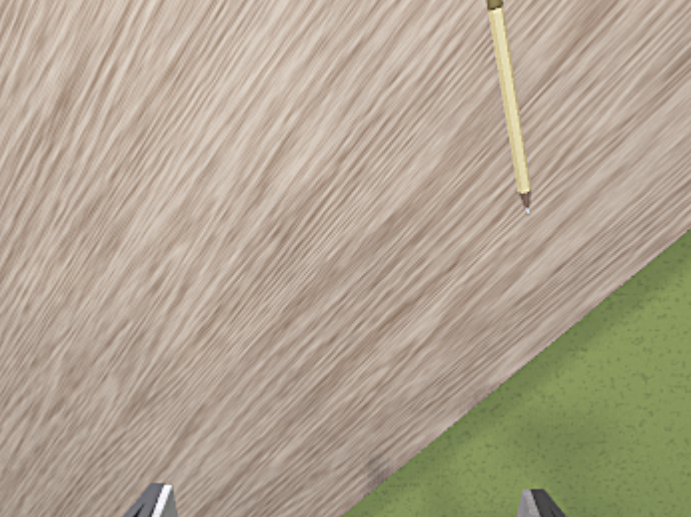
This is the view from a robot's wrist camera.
<question>How far is pixel [550, 358] located from the pencil @ [508, 88]? Answer in a sentence.</question>
<answer>The distance separating pixel [550, 358] and the pencil @ [508, 88] is roughly 36.0 in.</answer>
<question>Hey, which is nearer the camera, the pencil @ [508, 88] or pixel [574, 426]? Answer in a sentence.</question>
<answer>In this photo, of the pencil @ [508, 88] and pixel [574, 426], the one closer to the camera is the pencil @ [508, 88].</answer>
<question>Can you tell how far pixel [238, 22] is from the camera? Answer in a sentence.</question>
<answer>From the lens, pixel [238, 22] is about 11.0 in away.</answer>
<question>Checking: how far is pixel [556, 272] from my camera right now? Answer in a sentence.</question>
<answer>The z-distance from the camera to pixel [556, 272] is 13.1 in.</answer>
<question>In this image, which is closer: pixel [550, 358] or pixel [118, 372]? Answer in a sentence.</question>
<answer>In the depth comparison of pixel [550, 358] and pixel [118, 372], the closer one is pixel [118, 372].</answer>
<question>Along the viewing direction, how far away is pixel [114, 264]? Answer in a sentence.</question>
<answer>Pixel [114, 264] is at a depth of 13.4 in.</answer>
<question>distance from camera to pixel [690, 192]? Answer in a sentence.</question>
<answer>The scene depth at pixel [690, 192] is 12.1 in.</answer>
